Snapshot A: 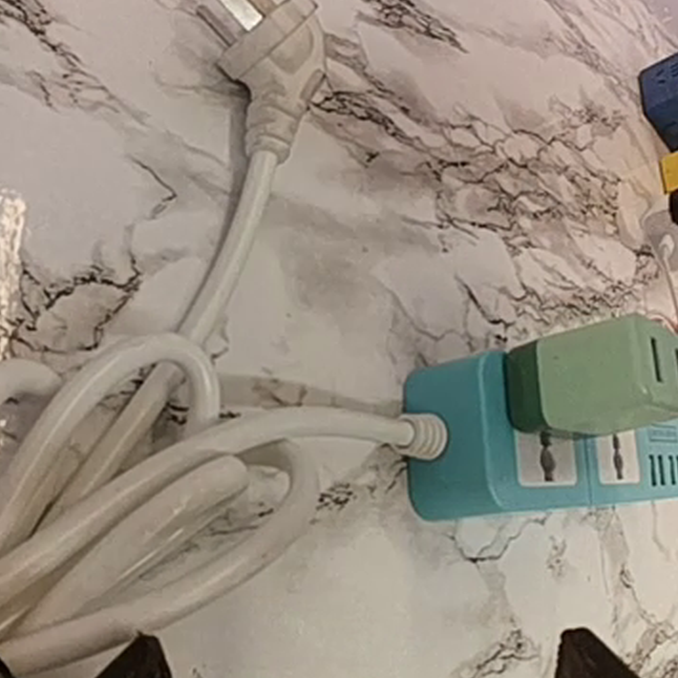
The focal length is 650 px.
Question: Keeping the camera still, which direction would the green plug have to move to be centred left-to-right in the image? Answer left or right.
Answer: left

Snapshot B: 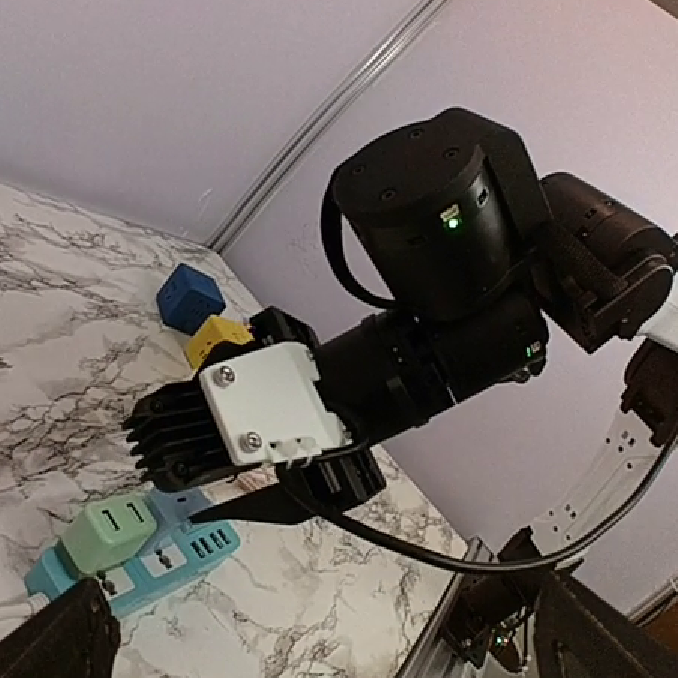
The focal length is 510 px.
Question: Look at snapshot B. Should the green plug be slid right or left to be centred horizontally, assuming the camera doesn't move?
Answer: right

